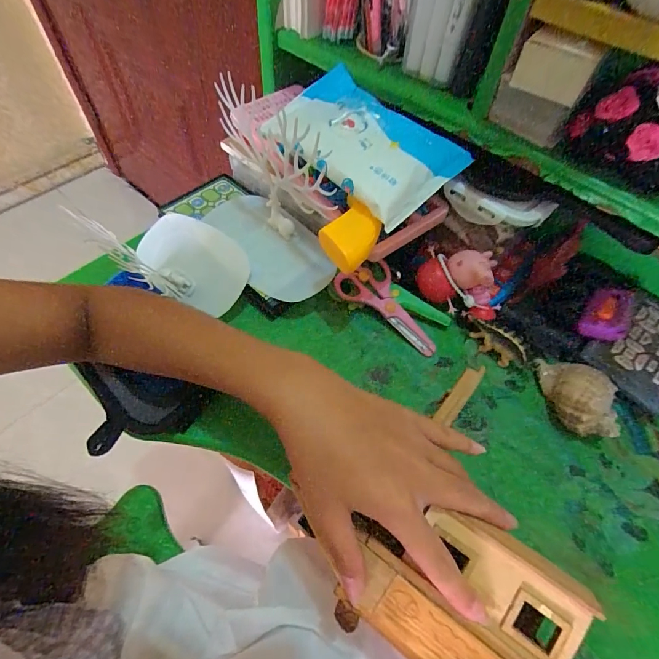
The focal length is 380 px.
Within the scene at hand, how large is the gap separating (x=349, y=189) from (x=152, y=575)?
17.69 inches

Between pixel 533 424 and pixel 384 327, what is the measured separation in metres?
0.162

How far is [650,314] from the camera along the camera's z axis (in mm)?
399

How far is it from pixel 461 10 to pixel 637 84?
151 millimetres

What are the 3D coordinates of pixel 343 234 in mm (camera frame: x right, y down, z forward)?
(11, -82, 324)

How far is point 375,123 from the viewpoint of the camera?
0.338 m

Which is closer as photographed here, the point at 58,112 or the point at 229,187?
the point at 229,187

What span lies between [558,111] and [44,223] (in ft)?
6.262

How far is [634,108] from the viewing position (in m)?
0.275

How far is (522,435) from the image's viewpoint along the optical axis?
1.127 ft

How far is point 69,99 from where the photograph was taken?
140.0cm

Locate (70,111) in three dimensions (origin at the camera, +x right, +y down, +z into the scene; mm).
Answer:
(-979, -823, 1406)

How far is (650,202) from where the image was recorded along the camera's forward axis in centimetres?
29.2

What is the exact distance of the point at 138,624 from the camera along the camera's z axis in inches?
14.73

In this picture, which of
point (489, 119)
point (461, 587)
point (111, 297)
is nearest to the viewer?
point (461, 587)

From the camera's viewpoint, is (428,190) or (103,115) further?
(103,115)

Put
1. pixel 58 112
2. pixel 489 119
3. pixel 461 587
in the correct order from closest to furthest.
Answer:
pixel 461 587 → pixel 489 119 → pixel 58 112

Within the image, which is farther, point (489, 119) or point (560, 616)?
point (489, 119)

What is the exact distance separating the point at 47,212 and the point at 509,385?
6.212 ft

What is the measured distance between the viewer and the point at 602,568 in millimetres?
294

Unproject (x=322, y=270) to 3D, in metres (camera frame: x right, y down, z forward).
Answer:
(-0.008, -0.064, 0.406)

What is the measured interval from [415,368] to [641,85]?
10.60 inches

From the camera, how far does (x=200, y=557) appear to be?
19.77 inches
